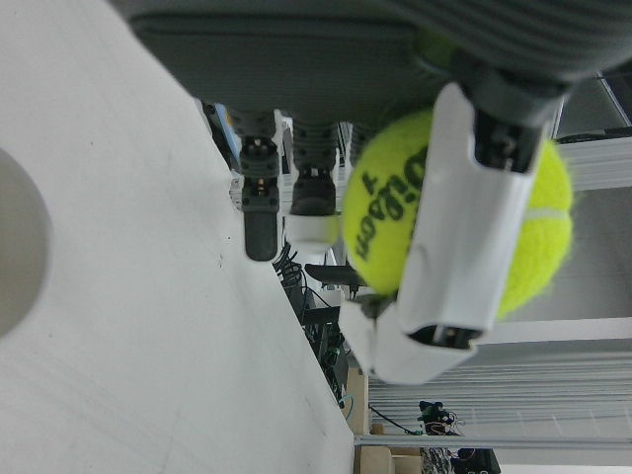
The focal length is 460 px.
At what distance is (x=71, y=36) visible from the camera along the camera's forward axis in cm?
37.9

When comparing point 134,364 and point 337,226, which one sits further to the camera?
point 134,364

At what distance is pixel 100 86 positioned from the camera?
0.411 meters

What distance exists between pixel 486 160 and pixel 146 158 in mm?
447

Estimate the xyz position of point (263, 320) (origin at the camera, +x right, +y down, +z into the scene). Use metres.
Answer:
(-0.094, 0.147, 0.786)

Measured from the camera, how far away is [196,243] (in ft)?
1.857

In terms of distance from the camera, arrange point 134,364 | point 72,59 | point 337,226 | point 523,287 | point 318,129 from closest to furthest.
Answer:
point 523,287 < point 318,129 < point 337,226 < point 72,59 < point 134,364

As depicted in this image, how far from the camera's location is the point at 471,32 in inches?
2.79

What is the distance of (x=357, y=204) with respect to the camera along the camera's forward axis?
138 millimetres

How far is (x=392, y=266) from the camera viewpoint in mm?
124

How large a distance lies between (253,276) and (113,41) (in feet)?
1.366

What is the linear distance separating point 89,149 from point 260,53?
353 millimetres

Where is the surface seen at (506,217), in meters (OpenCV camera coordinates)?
(0.036, -0.003, 0.088)

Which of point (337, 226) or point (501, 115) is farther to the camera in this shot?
point (337, 226)

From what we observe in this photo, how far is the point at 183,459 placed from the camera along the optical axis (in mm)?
505

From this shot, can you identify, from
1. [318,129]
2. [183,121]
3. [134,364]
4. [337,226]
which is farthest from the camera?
[183,121]

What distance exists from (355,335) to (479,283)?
7.1 centimetres

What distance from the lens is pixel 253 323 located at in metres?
0.739

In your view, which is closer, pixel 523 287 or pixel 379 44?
pixel 379 44

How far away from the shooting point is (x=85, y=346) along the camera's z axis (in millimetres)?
372

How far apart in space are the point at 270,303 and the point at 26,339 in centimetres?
52.6

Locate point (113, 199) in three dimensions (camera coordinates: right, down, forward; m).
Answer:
(-0.187, -0.032, 0.418)

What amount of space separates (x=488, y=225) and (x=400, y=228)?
2.8cm
